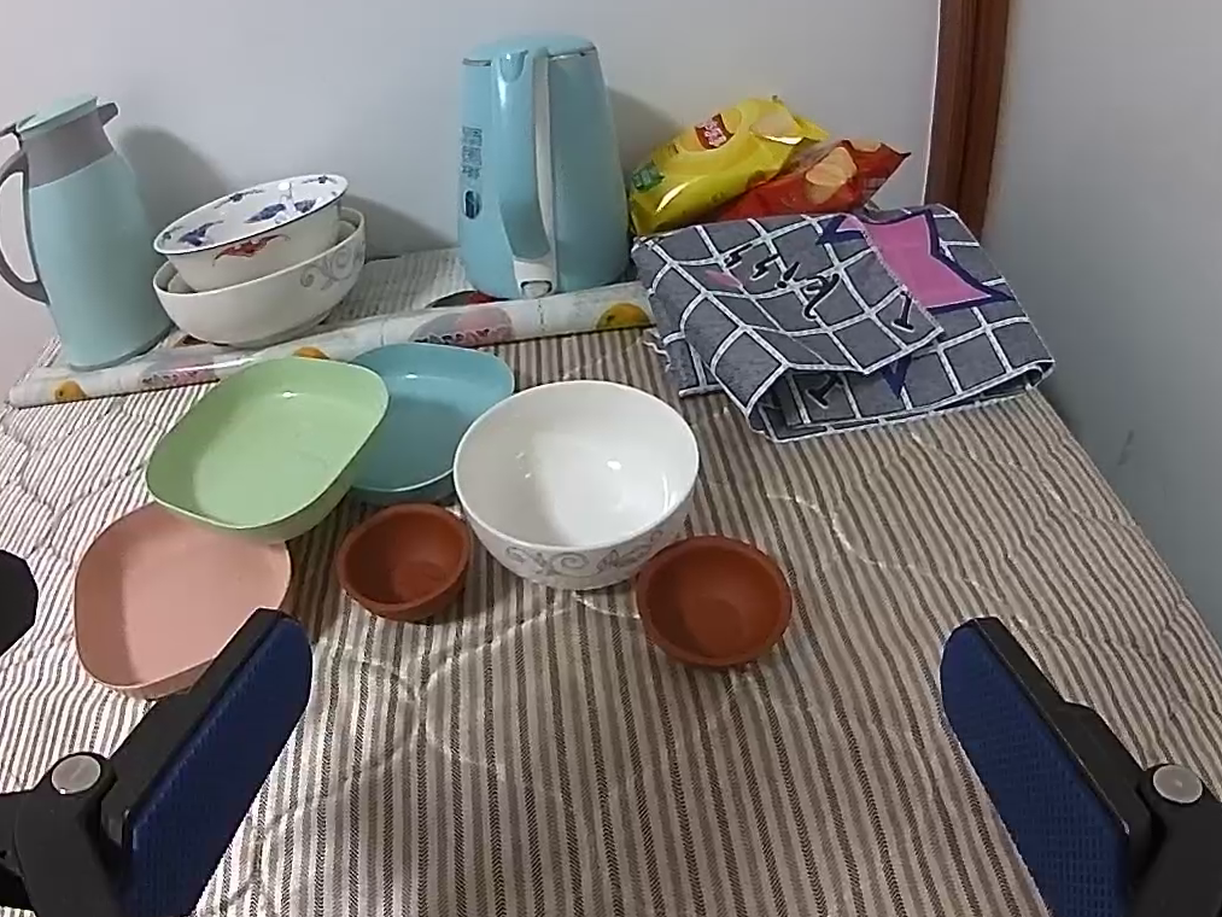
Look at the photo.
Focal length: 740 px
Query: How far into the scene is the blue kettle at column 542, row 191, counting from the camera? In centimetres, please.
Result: approximately 52.6 cm
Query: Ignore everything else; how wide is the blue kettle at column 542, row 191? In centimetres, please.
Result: approximately 12.4 cm
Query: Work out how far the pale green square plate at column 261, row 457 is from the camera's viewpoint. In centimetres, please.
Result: approximately 41.8 cm
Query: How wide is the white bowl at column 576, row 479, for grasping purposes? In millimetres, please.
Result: approximately 120 mm
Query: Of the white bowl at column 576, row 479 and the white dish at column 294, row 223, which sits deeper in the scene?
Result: the white dish
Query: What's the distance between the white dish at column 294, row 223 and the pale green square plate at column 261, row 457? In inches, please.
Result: approximately 7.9 in
